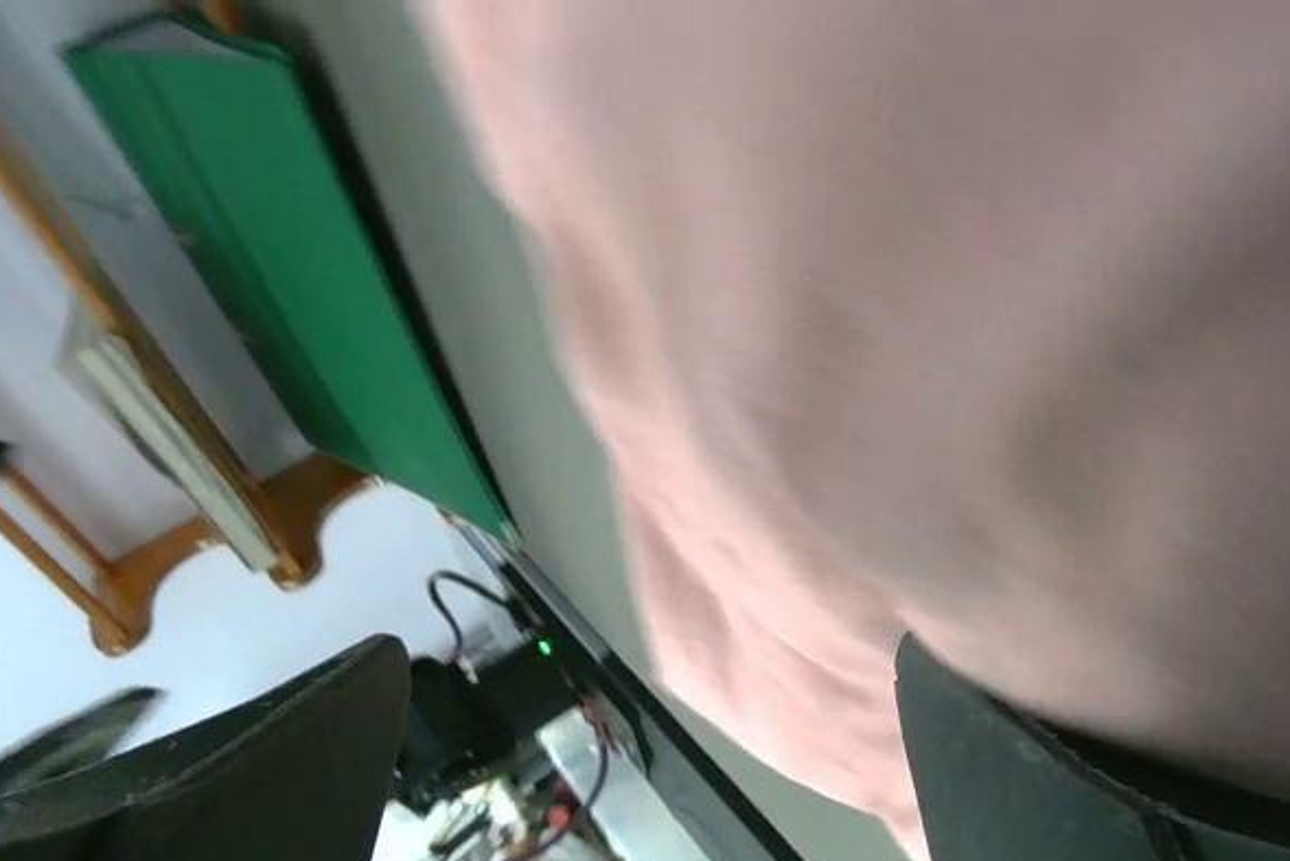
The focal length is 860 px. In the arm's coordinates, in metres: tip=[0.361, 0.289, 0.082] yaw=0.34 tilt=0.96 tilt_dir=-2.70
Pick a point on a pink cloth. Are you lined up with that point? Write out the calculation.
Pink cloth: at (962, 307)
Where the gripper would land, going straight down: (759, 582)
Error right in the image ≈ 0.017 m
Error up in the image ≈ 0.072 m
Image right, in the arm's axes = (cos(yaw), sin(yaw)) = (cos(0.34), sin(0.34)) = (0.943, 0.333)
Image up, in the arm's axes = (-sin(yaw), cos(yaw)) = (-0.333, 0.943)
Move = error right · image right + error up · image up = 0.017 · (0.943, 0.333) + 0.072 · (-0.333, 0.943) = (-0.008, 0.074) m
Goal = tip + move = (0.361, 0.289) + (-0.008, 0.074) = (0.353, 0.363) m
Length of the move = √((-0.008)² + 0.074²) = 0.074 m
Lined up (within 0.02 m)? 0.074 ≥ 0.02, so no
